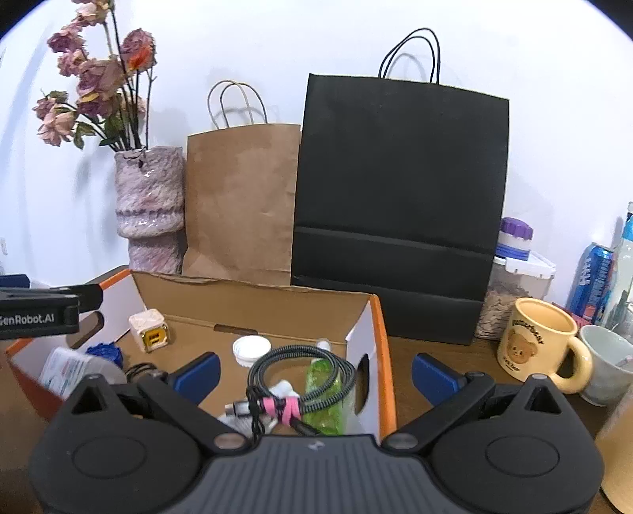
(1) Point to a white cube charger, then give the depth in cm.
Solution: [149, 329], 29 centimetres
(2) Which of these is closer to the viewer: the surface at [146, 252] or the surface at [169, 432]? Use a full sentence.
Solution: Looking at the surface at [146, 252] and the surface at [169, 432], the camera sits closer to the surface at [169, 432].
(3) In terms of depth, which comes first from the camera: the green bottle or the surface at [551, 217]? Use a full sentence.
Solution: From the camera's viewpoint, the closer of the green bottle and the surface at [551, 217] is the green bottle.
(4) camera-to-white round lid at [251, 349] minus camera-to-surface at [174, 404]? Use a full sentence.
Solution: The additional distance from the camera to the white round lid at [251, 349], beyond the surface at [174, 404], is 23 centimetres.
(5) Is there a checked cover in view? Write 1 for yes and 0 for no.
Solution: 0
(6) For the log: distance between the surface at [368, 86] and the surface at [151, 128]? Use a full sentence.
Solution: The Euclidean distance from the surface at [368, 86] to the surface at [151, 128] measures 43 centimetres.
